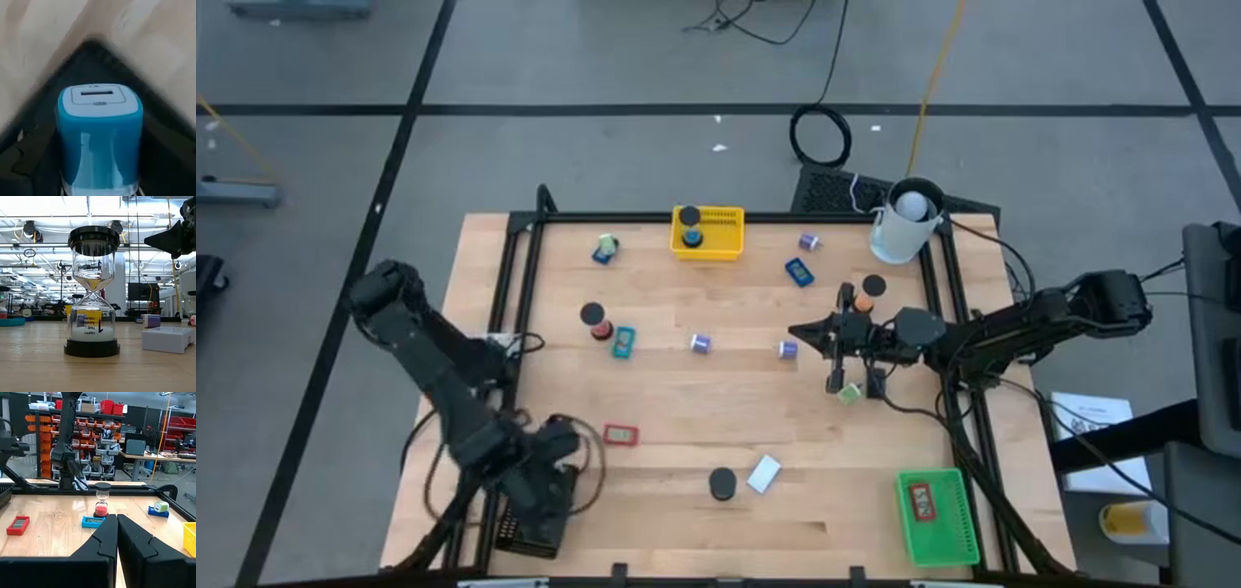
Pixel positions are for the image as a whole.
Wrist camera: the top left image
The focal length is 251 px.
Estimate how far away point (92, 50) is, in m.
0.197
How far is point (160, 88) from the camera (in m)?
0.212
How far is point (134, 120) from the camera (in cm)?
8.0
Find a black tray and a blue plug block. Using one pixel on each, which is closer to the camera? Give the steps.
Black tray: at (89, 60), depth ≈ 19.7 cm
Blue plug block: at (99, 139), depth ≈ 7.9 cm
Compare the depths: 7.9 < 19.7
Closer: blue plug block
